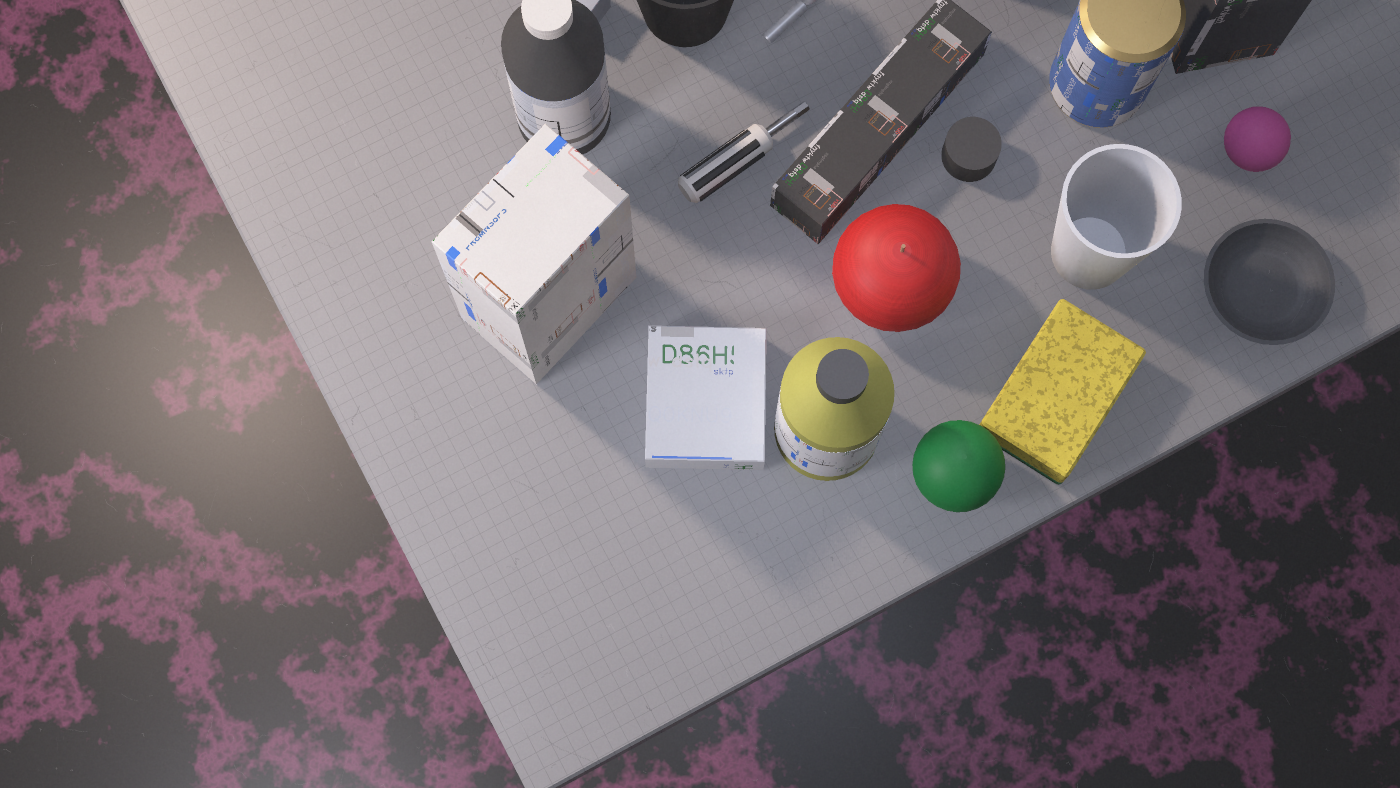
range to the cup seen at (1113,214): 1.39m
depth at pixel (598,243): 1.26m
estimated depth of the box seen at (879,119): 1.38m
